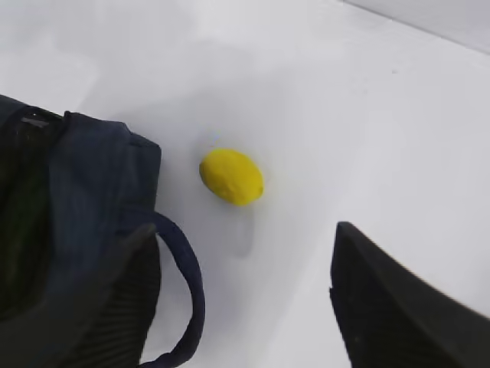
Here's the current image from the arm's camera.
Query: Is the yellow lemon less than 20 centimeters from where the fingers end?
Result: no
